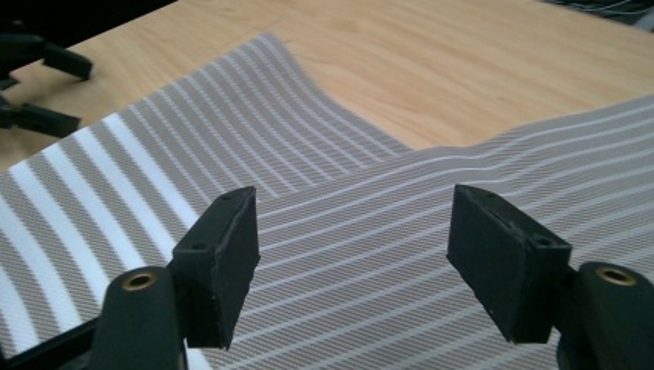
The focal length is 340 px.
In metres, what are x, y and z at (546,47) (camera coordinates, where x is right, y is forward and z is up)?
(0.221, 0.331, 0.139)

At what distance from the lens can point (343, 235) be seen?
0.224 meters

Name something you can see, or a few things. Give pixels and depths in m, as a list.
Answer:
- cloth (347,191): 0.244 m

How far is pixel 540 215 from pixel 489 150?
62 mm

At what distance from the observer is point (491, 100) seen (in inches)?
11.43

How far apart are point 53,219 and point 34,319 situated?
6.6 cm

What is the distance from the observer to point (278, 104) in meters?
0.295

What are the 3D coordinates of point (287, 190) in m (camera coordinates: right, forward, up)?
(-0.028, 0.249, -0.003)

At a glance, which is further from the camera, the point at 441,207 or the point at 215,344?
the point at 441,207

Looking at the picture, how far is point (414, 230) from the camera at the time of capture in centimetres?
22.3

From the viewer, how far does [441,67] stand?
324 mm

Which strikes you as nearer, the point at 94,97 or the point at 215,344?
the point at 215,344

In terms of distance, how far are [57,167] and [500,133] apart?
13.32 inches

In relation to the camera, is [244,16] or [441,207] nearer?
[441,207]

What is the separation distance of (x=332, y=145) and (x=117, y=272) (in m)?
0.177

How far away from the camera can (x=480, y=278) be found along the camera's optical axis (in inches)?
3.43

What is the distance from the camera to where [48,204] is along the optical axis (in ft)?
0.770

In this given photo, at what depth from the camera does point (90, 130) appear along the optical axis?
0.254 m
